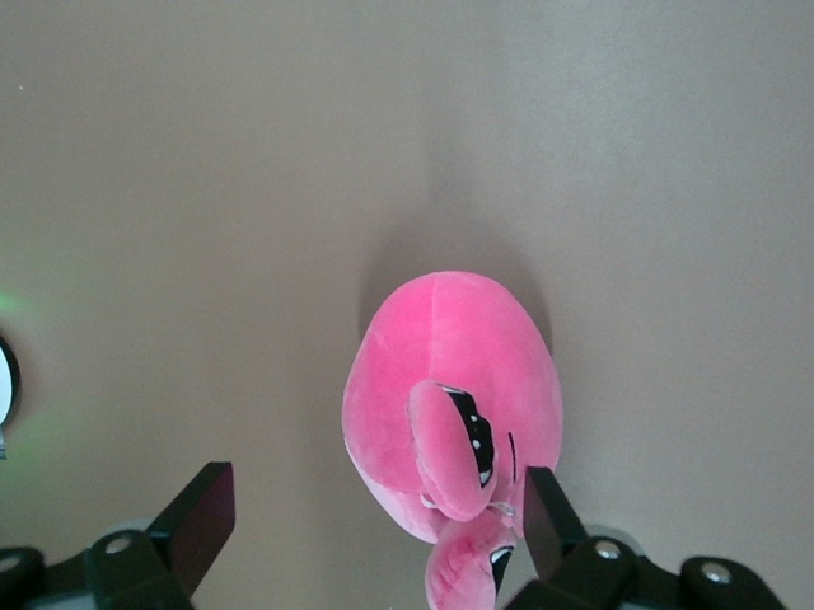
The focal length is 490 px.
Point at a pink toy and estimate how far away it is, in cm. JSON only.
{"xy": [453, 406], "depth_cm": 22.9}
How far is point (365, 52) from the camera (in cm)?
37.8
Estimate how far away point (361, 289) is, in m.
0.41
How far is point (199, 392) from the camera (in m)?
0.47
